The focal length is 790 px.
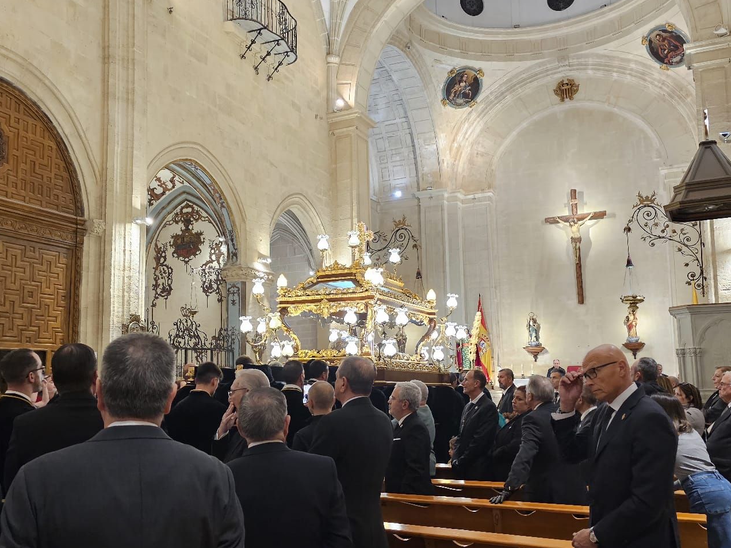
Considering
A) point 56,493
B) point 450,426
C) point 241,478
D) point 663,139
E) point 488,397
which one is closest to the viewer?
point 56,493

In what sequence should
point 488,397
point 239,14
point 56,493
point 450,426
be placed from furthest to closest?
point 239,14
point 450,426
point 488,397
point 56,493

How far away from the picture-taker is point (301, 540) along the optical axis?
119 inches

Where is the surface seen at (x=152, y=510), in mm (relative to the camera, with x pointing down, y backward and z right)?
(605, -1994, -543)

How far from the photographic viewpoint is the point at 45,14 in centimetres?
1047

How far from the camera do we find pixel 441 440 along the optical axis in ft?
30.4

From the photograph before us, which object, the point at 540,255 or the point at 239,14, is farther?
the point at 540,255

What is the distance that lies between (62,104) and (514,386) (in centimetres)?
724

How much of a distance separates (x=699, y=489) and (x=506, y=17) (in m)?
19.0

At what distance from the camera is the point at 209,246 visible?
1789 cm

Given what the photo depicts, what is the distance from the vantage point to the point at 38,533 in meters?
1.95

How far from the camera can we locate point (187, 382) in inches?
346

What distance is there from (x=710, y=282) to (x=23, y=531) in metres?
17.7

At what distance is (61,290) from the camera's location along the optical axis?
1057 cm

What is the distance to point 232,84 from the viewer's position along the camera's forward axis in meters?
14.4

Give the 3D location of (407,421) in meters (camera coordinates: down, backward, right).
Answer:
(1.03, -5.53, 0.29)

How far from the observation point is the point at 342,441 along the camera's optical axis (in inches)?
163

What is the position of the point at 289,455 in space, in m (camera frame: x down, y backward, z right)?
(0.71, -3.11, -0.30)

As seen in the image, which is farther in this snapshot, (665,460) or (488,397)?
(488,397)

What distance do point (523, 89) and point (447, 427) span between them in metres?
15.0

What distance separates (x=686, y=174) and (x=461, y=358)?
951 centimetres

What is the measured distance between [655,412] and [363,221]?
541 inches
